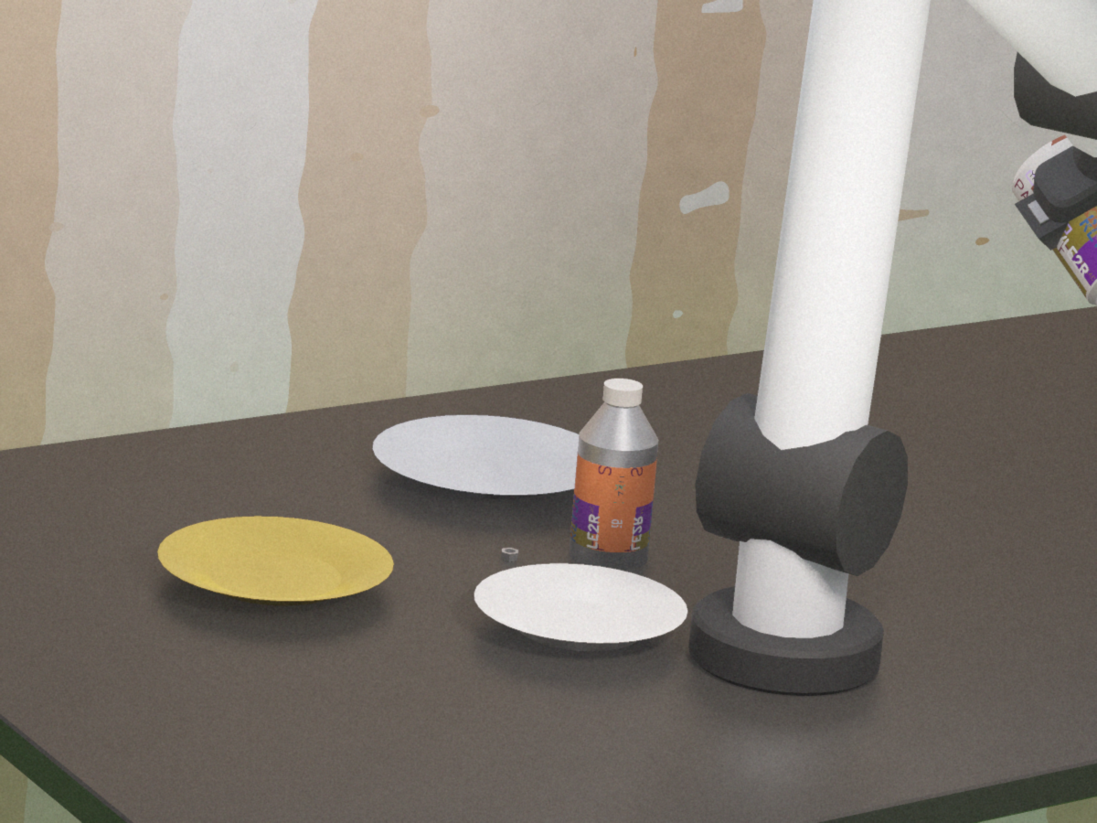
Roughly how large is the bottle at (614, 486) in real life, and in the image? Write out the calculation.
Actual size ≈ 14.9 cm
Edge pixels: (607, 567), (624, 378)
Apparent size = √((624 - 607)² + (567 - 378)²) = 190 px
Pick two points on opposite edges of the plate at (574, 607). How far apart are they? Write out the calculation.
Actual size ≈ 15.7 cm
Edge pixels: (480, 607), (686, 607)
Apparent size = 686 - 480 = 206 px
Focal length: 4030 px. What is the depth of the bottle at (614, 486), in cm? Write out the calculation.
Depth = focal length · actual size / apparent size = 4030 · 14.9 / 190 = 316.0 cm
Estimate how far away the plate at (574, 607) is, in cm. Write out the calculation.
Depth = focal length · actual size / apparent size = 4030 · 15.7 / 206 = 307.1 cm
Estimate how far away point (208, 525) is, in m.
3.127
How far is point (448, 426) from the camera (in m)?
3.407
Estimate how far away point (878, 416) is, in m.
3.569
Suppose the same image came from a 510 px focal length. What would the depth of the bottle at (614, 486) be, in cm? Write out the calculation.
Depth = focal length · actual size / apparent size = 510 · 14.9 / 190 = 40.0 cm
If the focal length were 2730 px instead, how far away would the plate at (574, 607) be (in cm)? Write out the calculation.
Depth = focal length · actual size / apparent size = 2730 · 15.7 / 206 = 208.1 cm
